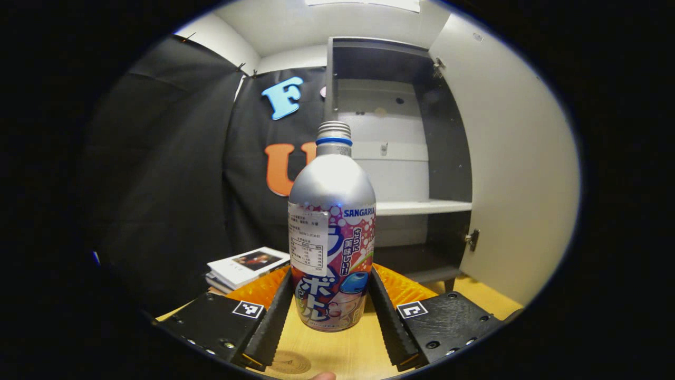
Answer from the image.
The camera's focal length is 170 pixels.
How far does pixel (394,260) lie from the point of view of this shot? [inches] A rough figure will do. 17 in
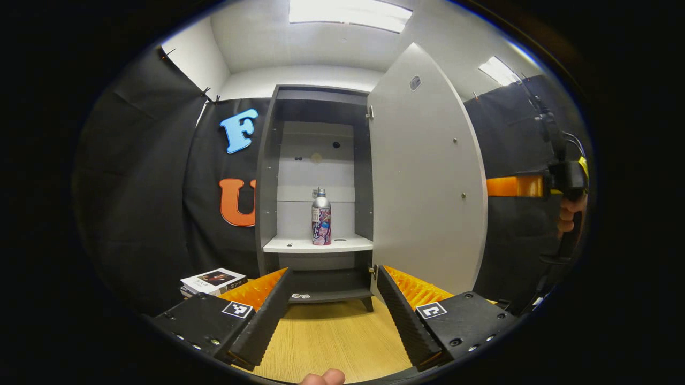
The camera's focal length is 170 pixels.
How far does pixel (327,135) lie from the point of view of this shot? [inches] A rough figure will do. 31 in
